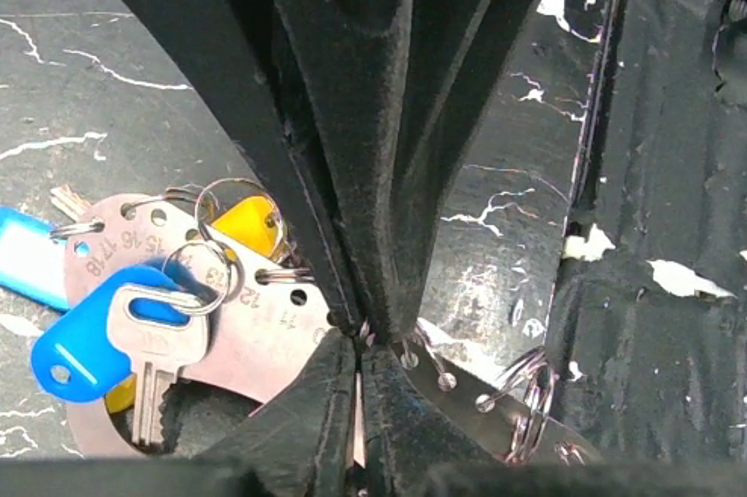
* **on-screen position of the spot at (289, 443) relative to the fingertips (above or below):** below
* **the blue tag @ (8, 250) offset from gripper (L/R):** 106 mm left
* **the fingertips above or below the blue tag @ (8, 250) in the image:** below
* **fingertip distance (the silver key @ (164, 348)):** 48 mm
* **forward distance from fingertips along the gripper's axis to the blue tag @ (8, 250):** 47 mm
